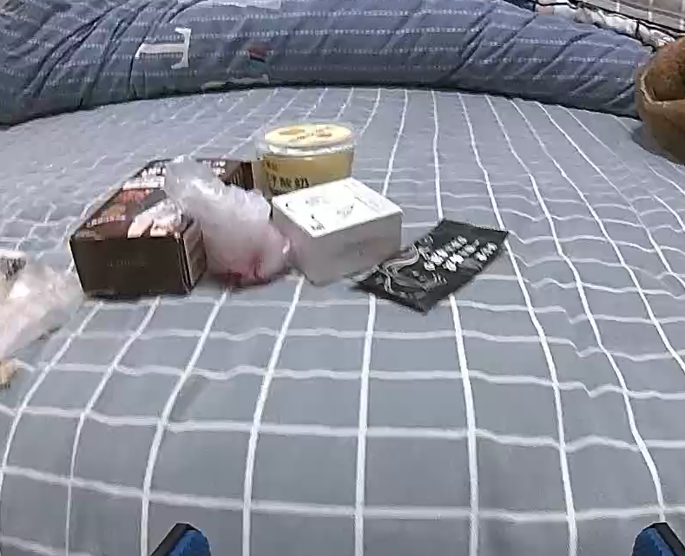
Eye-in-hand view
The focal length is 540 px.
distance from camera to the point at (587, 467)? In centimeters, please. A rough figure will do. Digits only. 22
Looking at this photo, what's the depth of the point at (106, 335)? In centimeters, please. A rough figure will do. Digits only. 32
Say how much deeper the point at (507, 184) sits than the point at (264, 153). In centimeters, please. A rough figure will do. Digits only. 9
